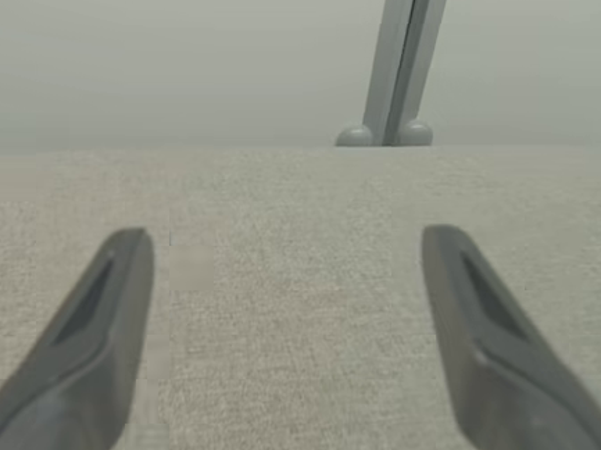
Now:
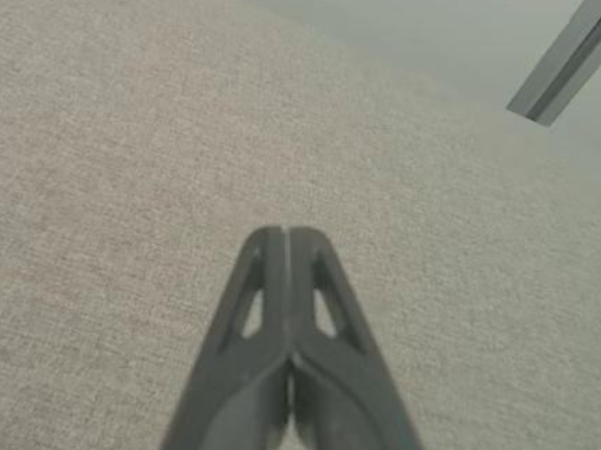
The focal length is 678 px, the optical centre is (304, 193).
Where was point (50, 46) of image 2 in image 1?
out of view
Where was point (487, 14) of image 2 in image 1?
[298, 38]
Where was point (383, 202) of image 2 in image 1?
[164, 401]
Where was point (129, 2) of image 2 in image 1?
out of view
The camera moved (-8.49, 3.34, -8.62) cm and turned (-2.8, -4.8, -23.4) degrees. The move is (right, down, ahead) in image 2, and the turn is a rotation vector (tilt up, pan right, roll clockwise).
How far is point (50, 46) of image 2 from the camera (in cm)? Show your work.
Same point in image 1: out of view, so can't triangulate
Depth by eye ≈ 30.4 cm
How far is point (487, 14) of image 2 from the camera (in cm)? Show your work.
Same point in image 1: (298, 38)
Lens distortion: small
Without the rotation = (298, 38) rotated by (2.8, 4.8, 23.4) degrees = (424, 25)
Disparity in x = 424 - 487 = -63 px
Pixels from centre = 424 - 304 = 120 px
Depth = (focal length × move right - pixels from centre × move ahead) / disparity = (678 × (-8.49) - 120 × (-8.62)) / (-63) = (-5756.22 - (-1034.4)) / (-63) = -4721.82 / (-63) = 74.9 cm
